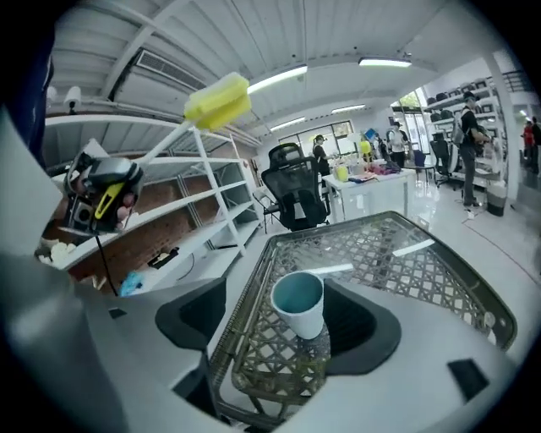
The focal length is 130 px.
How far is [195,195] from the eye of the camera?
1162mm

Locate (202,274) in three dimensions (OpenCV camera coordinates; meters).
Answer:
(-0.760, 0.651, 1.228)

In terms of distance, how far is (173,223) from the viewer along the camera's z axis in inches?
55.58

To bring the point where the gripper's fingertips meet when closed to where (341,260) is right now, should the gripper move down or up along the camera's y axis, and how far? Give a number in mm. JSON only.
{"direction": "down", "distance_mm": 82}

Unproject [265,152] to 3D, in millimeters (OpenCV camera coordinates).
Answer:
(-252, -2624, 5052)

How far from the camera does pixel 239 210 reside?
205.6cm

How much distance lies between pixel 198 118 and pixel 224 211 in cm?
150.3

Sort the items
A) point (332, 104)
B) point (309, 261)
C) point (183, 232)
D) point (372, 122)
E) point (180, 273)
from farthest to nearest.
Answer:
point (372, 122) > point (332, 104) > point (183, 232) > point (180, 273) > point (309, 261)

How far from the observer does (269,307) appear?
0.276 metres

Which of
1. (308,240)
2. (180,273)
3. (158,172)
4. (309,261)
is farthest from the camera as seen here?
(180,273)

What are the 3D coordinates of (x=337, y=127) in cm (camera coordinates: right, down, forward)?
(265.5, -354.4, 422.8)

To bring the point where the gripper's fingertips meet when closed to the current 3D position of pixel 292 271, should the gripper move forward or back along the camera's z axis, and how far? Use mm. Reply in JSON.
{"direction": "forward", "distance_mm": 269}

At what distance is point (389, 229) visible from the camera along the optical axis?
366 millimetres

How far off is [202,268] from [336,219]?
1.709m

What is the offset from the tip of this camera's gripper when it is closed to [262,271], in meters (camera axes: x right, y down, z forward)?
(-0.025, 0.138, 0.308)

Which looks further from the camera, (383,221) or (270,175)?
(270,175)

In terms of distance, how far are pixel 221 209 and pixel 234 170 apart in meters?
1.144

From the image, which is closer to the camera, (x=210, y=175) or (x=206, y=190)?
(x=210, y=175)

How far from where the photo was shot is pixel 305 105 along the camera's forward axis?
299.1 centimetres

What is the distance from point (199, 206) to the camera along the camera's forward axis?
186.3 centimetres

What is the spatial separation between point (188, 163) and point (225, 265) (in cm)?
119.2

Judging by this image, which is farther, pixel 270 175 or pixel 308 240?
pixel 270 175

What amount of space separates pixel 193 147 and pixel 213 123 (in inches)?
87.46

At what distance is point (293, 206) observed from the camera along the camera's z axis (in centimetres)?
118.1

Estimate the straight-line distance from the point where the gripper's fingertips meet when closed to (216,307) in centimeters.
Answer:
4.7

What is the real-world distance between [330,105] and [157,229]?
4.956 m

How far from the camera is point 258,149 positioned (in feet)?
16.683
